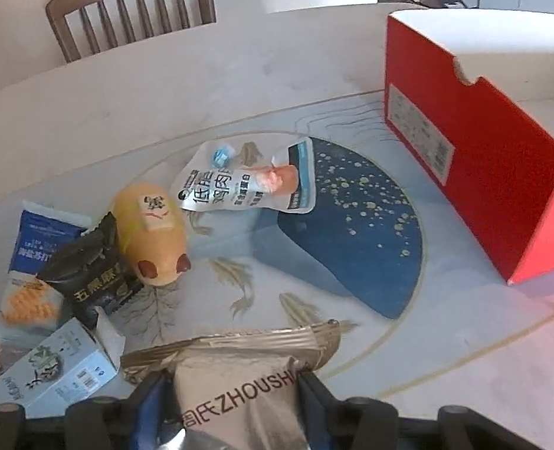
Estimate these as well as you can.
<question>Quick one: depth of the silver snack packet near x=238, y=401?</question>
<answer>122mm</answer>
<question>Along the viewing direction, how far away is pixel x=337, y=268?</question>
<answer>287mm</answer>
<question>Distance from pixel x=498, y=77 to the patterned table mat near x=361, y=253?</question>
<answer>266mm</answer>
<question>Am I right that pixel x=241, y=250 is closer to the camera than pixel x=498, y=77, or not? Write 1 for yes and 0 for no.</question>
<answer>1</answer>
<question>For this image, determine the depth of the red box near x=533, y=183.</question>
<answer>223mm</answer>
<question>What is the depth value of the patterned table mat near x=361, y=253?</question>
<answer>294mm</answer>
<question>What margin of depth does pixel x=399, y=19 have over pixel x=233, y=394?</question>
<answer>198mm</answer>
<question>Say which is more distant from the camera: pixel x=328, y=223 or pixel x=263, y=1.</question>
<answer>Pixel x=263, y=1</answer>
